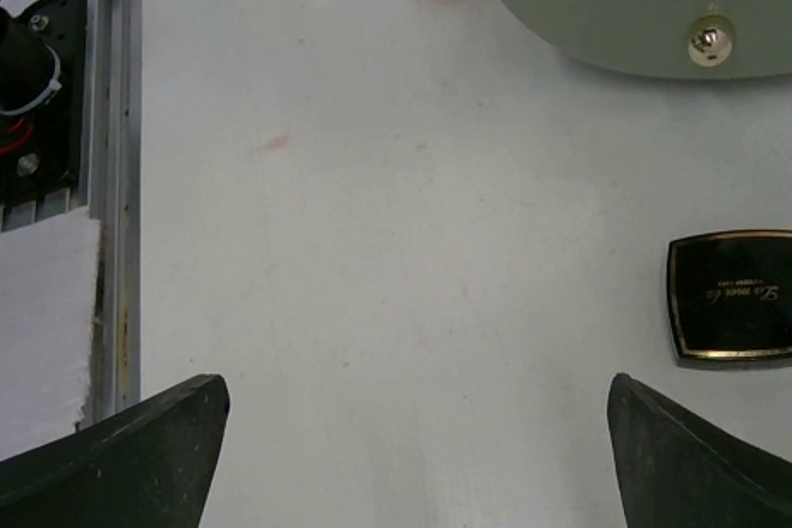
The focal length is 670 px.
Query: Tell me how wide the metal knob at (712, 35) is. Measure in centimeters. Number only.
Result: 2.1
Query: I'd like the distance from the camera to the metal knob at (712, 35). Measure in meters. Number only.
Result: 0.324
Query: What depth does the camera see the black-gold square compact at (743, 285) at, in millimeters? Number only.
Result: 316
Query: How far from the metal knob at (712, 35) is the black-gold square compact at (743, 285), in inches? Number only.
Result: 4.8
